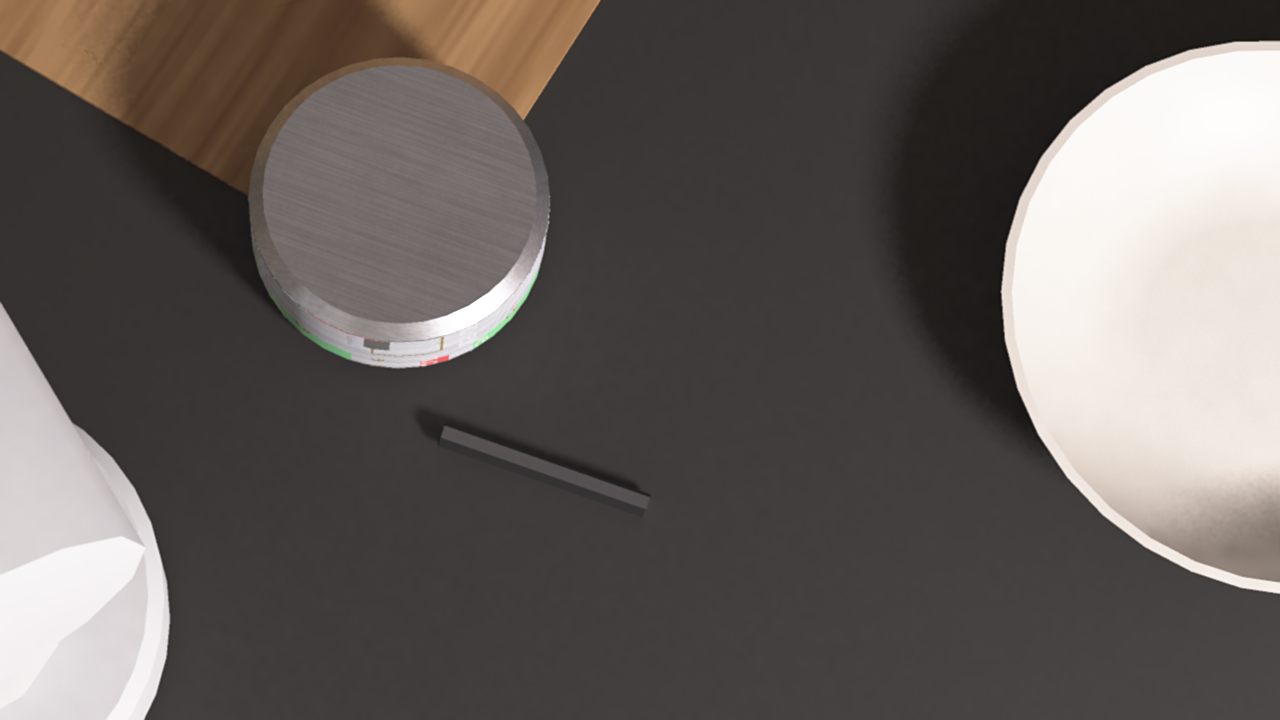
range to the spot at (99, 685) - 865 millimeters
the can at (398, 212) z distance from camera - 907 millimeters
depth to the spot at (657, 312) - 944 millimeters
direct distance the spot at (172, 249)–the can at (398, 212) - 75 millimeters
